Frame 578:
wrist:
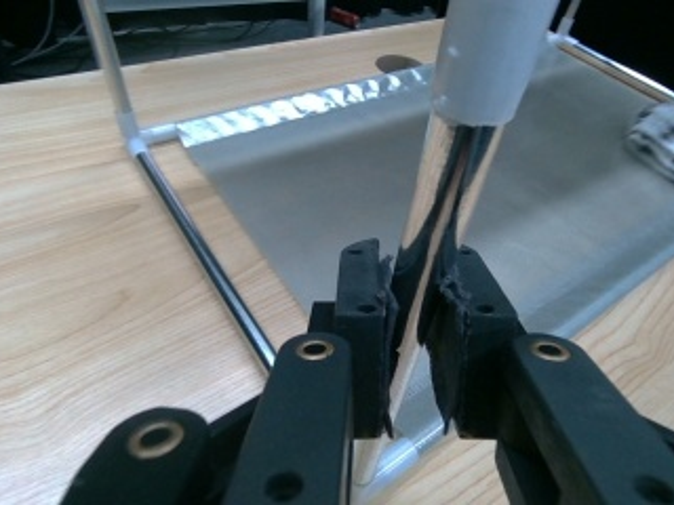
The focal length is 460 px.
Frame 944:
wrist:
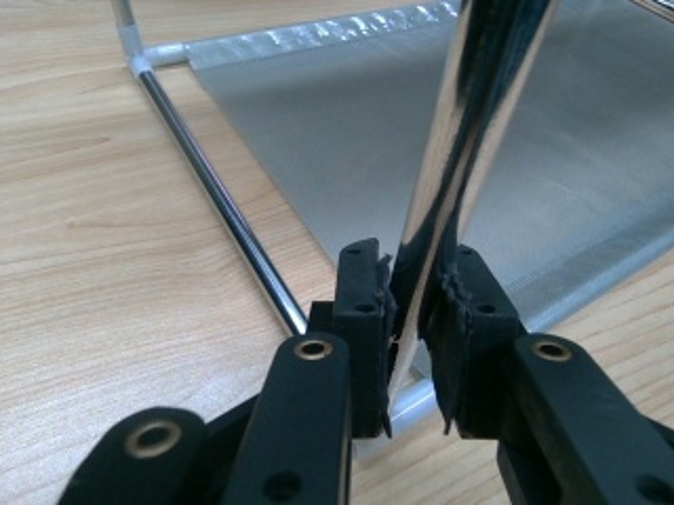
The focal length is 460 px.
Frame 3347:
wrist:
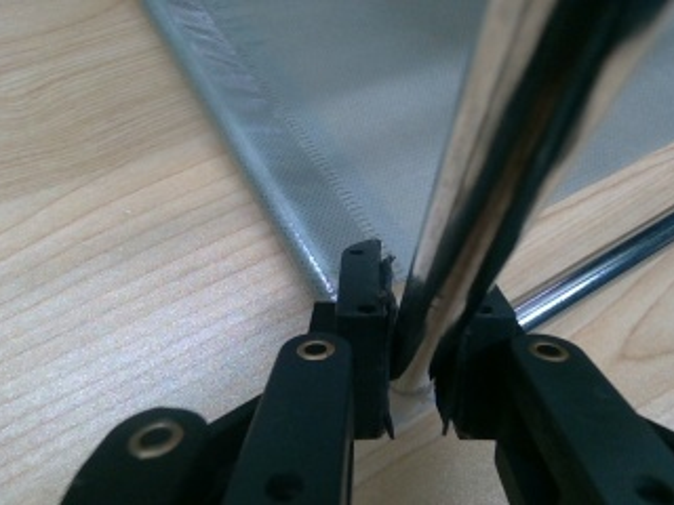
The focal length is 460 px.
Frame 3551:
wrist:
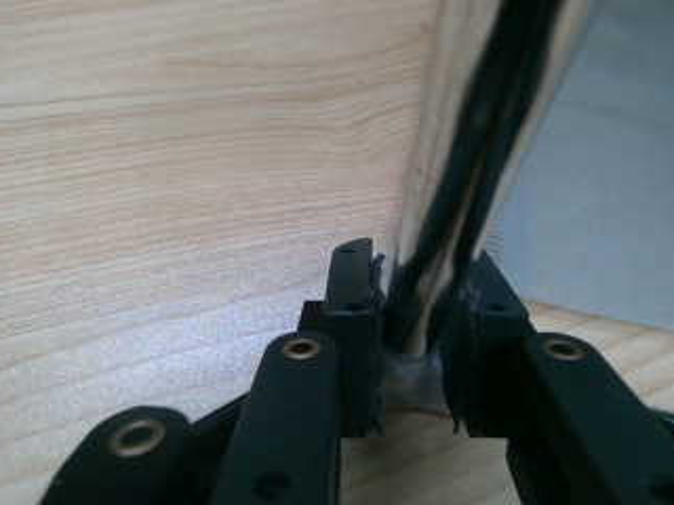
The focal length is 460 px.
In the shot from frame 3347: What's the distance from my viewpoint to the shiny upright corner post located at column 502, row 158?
4.5 cm
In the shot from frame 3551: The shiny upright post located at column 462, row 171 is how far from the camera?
5.2 cm
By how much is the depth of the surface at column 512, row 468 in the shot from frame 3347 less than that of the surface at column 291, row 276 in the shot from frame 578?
18.3 cm
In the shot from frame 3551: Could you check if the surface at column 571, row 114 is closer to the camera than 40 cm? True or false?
true
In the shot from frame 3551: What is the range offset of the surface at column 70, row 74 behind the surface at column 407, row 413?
6.7 cm
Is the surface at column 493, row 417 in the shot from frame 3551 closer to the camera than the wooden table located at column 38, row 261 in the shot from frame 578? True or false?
true
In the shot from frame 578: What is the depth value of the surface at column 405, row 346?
9.4 cm
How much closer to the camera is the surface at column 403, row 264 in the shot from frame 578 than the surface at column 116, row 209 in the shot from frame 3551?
4.1 cm
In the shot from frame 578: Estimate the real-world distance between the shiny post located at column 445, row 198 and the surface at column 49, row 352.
20.5 cm
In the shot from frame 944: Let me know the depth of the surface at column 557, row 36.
37.6 cm
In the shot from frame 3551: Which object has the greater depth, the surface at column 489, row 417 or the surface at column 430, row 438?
the surface at column 430, row 438
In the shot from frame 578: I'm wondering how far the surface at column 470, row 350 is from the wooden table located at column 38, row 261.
24.2 cm
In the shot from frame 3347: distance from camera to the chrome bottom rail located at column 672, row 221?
14.4 cm
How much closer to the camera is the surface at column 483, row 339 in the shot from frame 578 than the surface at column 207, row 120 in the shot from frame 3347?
8.8 cm
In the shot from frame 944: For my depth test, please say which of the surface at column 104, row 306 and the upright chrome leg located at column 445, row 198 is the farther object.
the surface at column 104, row 306
